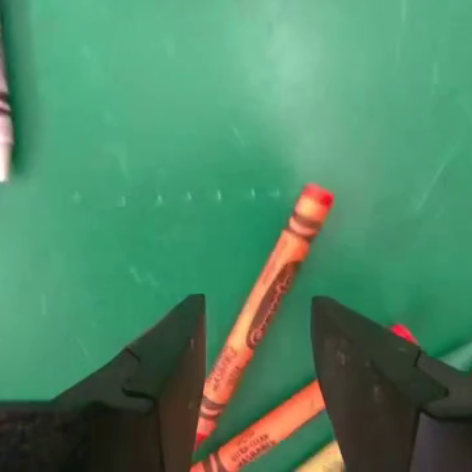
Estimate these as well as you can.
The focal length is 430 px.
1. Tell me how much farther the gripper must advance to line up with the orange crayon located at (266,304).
0.5 in.
